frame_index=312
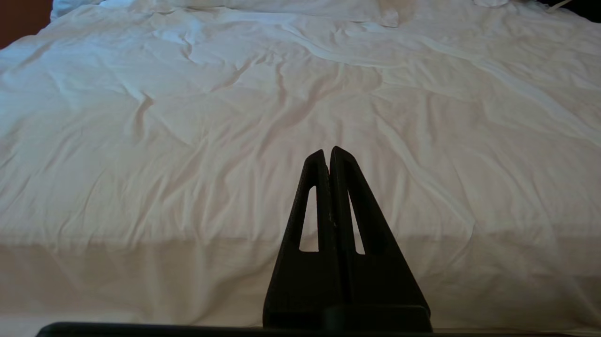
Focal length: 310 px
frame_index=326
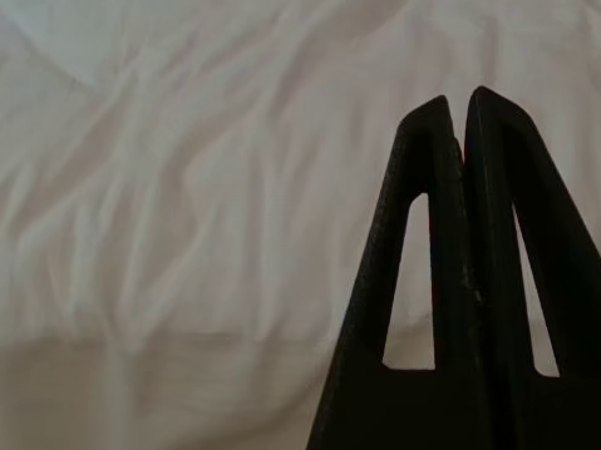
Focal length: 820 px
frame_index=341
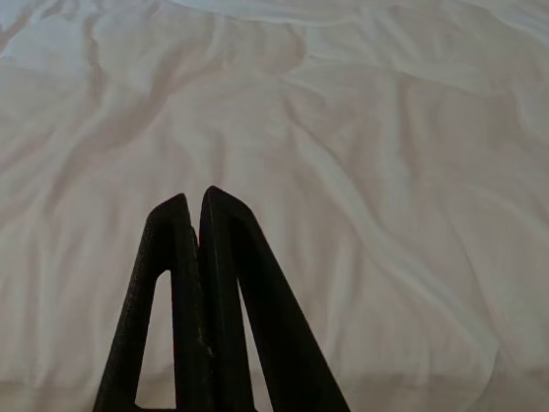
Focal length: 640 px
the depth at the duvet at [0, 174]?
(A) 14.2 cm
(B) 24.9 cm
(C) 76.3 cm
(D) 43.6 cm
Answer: (D) 43.6 cm
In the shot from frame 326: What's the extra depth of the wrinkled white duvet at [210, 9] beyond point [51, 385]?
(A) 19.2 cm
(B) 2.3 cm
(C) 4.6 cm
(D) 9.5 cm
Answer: (D) 9.5 cm
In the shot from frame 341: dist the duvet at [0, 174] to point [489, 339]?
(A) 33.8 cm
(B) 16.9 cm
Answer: (A) 33.8 cm
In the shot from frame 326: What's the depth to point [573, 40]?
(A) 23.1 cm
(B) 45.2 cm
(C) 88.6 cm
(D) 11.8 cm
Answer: (B) 45.2 cm
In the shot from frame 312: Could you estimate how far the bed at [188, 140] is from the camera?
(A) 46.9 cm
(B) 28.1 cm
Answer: (A) 46.9 cm
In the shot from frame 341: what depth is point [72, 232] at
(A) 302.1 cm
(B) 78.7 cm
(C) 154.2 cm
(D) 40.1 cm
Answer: (D) 40.1 cm
